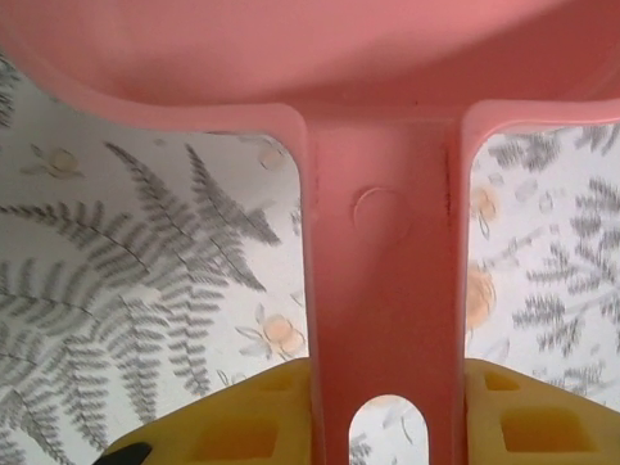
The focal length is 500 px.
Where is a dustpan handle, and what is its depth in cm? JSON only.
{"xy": [381, 181], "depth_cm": 7.4}
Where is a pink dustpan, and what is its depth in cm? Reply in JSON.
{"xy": [372, 30], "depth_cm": 10.9}
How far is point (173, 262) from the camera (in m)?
0.187
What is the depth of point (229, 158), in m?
0.190
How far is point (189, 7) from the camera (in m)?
0.106
